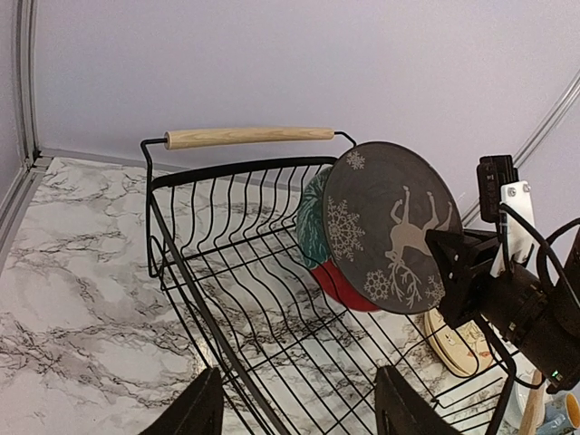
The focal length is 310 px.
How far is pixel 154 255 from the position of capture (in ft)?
1.320

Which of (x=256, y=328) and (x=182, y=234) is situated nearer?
(x=256, y=328)

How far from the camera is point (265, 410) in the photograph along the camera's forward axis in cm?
19.4

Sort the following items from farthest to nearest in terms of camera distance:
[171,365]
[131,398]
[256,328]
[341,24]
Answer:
[341,24], [256,328], [171,365], [131,398]

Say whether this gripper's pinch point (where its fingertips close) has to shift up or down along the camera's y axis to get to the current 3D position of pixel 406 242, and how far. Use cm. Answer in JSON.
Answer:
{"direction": "up", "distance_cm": 3.1}

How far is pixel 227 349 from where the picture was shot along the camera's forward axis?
0.212 metres

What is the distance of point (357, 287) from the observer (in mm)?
413

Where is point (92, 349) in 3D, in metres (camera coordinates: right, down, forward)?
(-0.233, 0.144, 0.278)

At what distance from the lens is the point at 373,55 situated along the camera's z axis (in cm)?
47.8

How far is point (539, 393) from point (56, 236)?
647 millimetres

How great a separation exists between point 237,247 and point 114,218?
7.88 inches

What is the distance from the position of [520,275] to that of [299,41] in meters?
0.449

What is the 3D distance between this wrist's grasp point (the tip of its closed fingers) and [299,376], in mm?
311

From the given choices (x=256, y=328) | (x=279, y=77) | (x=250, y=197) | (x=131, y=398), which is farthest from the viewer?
(x=250, y=197)

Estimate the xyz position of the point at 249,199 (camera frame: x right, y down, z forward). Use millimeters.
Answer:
(-85, -45, 562)

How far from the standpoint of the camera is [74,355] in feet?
0.862

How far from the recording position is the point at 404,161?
313 mm

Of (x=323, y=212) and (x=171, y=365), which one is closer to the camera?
(x=171, y=365)

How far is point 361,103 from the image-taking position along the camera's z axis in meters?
0.551

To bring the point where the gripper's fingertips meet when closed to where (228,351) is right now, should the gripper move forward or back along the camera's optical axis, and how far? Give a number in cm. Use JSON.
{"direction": "forward", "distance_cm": 11.8}

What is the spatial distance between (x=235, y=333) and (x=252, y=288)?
8.0 centimetres

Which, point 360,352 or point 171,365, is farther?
point 360,352

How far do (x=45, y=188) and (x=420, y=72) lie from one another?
704 mm

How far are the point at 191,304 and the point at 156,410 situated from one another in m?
0.147

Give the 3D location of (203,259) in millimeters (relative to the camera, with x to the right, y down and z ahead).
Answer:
(-135, 52, 433)

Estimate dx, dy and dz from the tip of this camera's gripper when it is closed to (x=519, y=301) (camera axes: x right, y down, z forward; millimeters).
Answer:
(173, 7, 96)

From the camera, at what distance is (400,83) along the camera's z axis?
20.88 inches
